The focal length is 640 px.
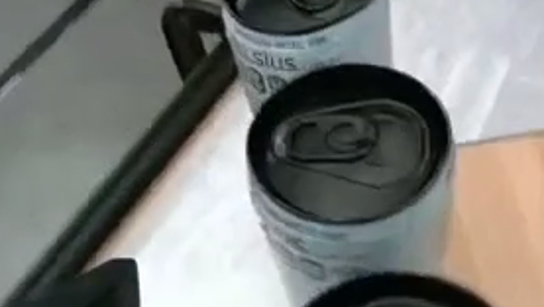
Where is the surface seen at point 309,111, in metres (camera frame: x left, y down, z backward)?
(-0.010, -0.012, -0.178)

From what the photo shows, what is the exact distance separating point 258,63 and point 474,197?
0.569 feet

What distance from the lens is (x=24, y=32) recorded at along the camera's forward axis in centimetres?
197.5

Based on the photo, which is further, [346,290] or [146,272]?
[146,272]

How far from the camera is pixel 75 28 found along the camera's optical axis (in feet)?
6.382

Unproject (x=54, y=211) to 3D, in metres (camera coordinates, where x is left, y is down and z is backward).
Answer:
(0.519, 0.139, -1.516)

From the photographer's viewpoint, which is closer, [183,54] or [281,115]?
[281,115]

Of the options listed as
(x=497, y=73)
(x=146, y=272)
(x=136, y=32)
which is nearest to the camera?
(x=146, y=272)

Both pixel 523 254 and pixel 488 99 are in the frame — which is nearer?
pixel 523 254

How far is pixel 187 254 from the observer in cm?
39.2

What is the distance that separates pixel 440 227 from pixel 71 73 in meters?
1.777

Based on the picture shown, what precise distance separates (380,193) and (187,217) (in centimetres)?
26.5

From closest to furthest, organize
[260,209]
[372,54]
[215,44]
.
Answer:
[260,209]
[372,54]
[215,44]

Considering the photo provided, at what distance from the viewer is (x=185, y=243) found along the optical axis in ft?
1.304

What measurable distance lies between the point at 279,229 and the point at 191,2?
35.6cm

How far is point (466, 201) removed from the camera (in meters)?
0.332

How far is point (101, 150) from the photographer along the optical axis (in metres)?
1.609

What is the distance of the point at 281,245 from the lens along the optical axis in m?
0.175

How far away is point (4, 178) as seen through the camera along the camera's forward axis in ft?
5.283

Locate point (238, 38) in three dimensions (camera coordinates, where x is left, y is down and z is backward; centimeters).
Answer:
(1.1, -3.8, -21.1)

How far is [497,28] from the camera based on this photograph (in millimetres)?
470

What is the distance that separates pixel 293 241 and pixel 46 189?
4.933 feet

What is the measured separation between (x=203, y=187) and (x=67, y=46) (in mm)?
1613
